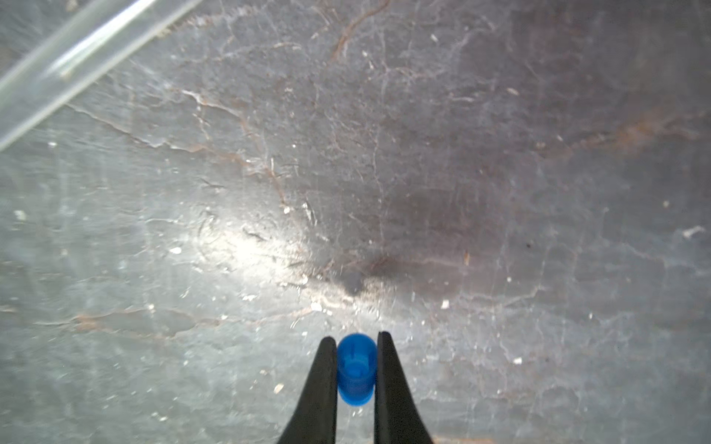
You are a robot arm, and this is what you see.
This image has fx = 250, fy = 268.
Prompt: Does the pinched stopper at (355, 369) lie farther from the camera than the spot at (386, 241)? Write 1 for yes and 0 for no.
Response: 0

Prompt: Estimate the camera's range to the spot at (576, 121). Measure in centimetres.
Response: 10.3 centimetres.

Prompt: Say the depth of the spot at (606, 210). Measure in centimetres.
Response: 11.2 centimetres.

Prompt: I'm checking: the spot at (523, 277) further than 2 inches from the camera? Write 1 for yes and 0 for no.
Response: 1

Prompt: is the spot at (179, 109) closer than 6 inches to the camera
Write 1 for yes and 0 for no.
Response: 1

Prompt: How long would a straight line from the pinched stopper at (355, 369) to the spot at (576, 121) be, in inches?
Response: 5.0 inches.

